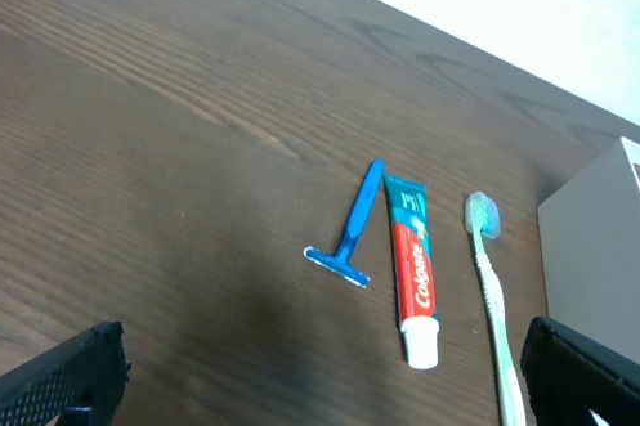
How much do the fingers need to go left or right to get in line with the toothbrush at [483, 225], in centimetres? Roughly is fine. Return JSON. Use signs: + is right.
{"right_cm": 13}
